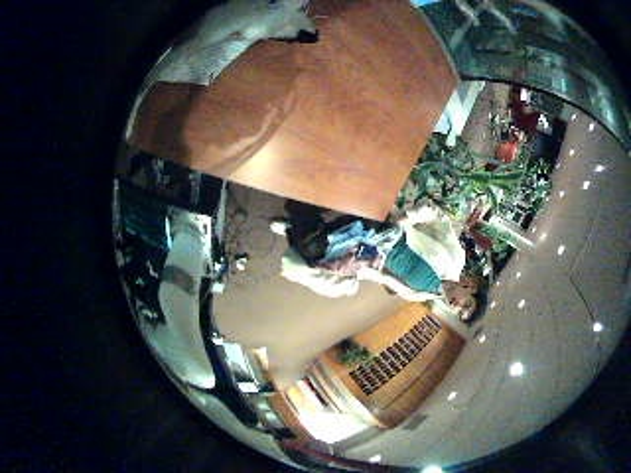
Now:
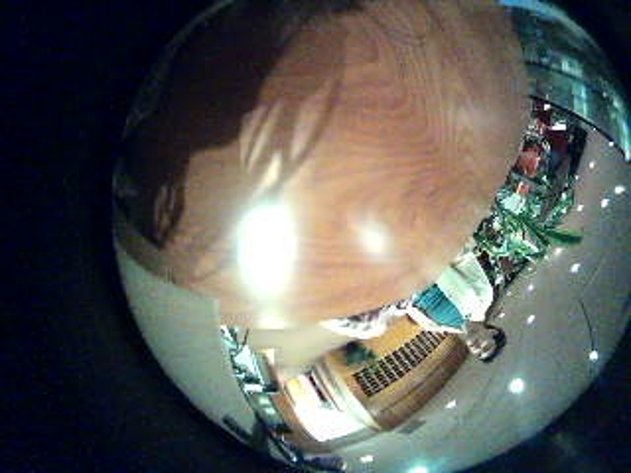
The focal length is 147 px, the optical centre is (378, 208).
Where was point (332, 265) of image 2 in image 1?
[291, 130]
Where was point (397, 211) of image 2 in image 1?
[322, 110]
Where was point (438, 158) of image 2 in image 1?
[342, 89]
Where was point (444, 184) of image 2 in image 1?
[351, 103]
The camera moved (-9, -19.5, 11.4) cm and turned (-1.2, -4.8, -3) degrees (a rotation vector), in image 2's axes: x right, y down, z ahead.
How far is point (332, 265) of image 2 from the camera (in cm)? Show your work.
Match in image 1: (291, 130)
Lens distortion: too large to triangulate
Depth ≈ 11.3 cm
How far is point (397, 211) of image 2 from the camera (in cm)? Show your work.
Match in image 1: (322, 110)
Lens distortion: too large to triangulate
Depth ≈ 12.3 cm
